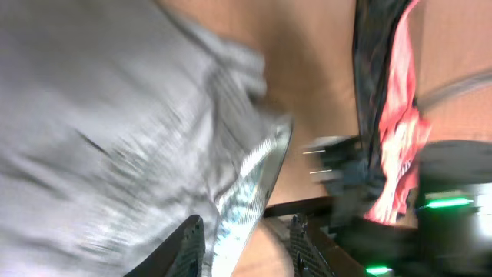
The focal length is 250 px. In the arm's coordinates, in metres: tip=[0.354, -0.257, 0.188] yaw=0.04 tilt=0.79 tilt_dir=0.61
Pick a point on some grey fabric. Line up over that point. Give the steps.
Grey fabric: at (134, 125)
Going straight down, the gripper lands at: (117, 162)
Error right in the image ≈ 0.015 m
Error up in the image ≈ 0.036 m
Image right, in the arm's axes = (cos(yaw), sin(yaw)) = (cos(0.04), sin(0.04)) = (0.999, 0.040)
Image up, in the arm's axes = (-sin(yaw), cos(yaw)) = (-0.040, 0.999)
Move = error right * image right + error up * image up = 0.015 * (0.999, 0.040) + 0.036 * (-0.040, 0.999) = (0.014, 0.037) m
Goal = tip + move = (0.354, -0.257) + (0.014, 0.037) = (0.368, -0.220) m
Distance to move = sqrt(0.014^2 + 0.037^2) = 0.040 m
Lined up to begin with (within 0.02 m)? 0.040 >= 0.02, so no
